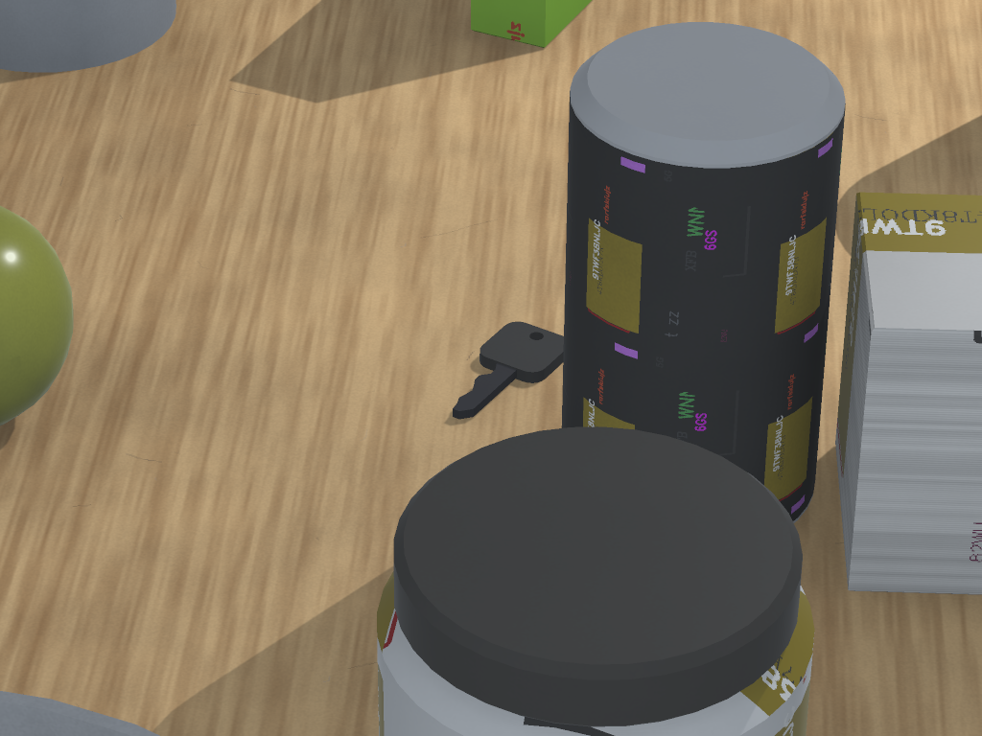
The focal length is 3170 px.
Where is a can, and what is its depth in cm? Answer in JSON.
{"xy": [704, 244], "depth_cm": 74.5}
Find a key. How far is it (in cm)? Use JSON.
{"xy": [510, 362], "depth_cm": 86.7}
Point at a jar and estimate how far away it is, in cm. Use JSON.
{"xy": [595, 595], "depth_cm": 59.5}
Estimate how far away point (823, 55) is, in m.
1.020
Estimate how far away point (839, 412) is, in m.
0.831
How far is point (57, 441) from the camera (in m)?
0.842
